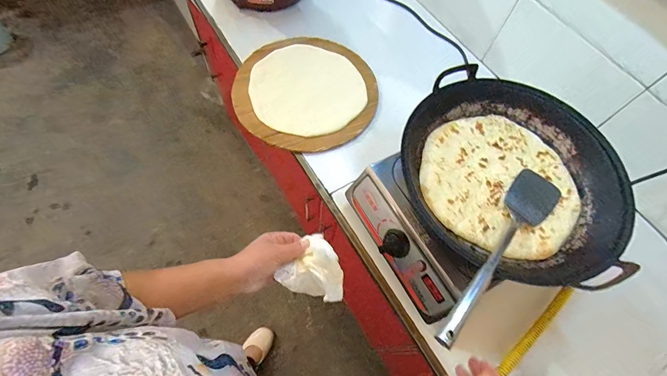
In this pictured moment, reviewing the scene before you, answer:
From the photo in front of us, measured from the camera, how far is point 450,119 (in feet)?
2.09

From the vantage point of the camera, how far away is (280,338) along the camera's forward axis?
128.0 centimetres

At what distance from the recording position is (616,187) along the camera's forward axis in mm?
553

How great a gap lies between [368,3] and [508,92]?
55.2 cm

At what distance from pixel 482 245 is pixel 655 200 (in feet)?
1.53

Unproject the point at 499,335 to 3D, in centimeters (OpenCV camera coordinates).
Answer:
(29.4, 26.0, 58.1)

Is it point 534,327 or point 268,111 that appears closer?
point 534,327

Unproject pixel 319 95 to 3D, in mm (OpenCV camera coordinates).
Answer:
(-33, -227, 809)

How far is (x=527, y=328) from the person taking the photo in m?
0.58

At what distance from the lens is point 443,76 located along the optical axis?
0.59 metres

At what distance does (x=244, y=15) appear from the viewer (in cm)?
100.8

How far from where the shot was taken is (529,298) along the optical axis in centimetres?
61.1

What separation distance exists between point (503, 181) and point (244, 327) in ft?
3.57

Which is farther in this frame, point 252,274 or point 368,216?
point 368,216

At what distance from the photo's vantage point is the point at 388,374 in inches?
47.92

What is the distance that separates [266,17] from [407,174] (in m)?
0.75

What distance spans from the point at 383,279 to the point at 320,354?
799 millimetres

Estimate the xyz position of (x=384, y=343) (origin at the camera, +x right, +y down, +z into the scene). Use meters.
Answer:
(0.197, 0.597, 1.260)

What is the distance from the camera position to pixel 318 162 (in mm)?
761

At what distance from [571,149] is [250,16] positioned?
0.92m

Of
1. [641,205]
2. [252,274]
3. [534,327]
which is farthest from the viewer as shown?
[641,205]

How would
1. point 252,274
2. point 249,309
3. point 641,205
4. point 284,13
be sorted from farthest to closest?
1. point 249,309
2. point 284,13
3. point 641,205
4. point 252,274
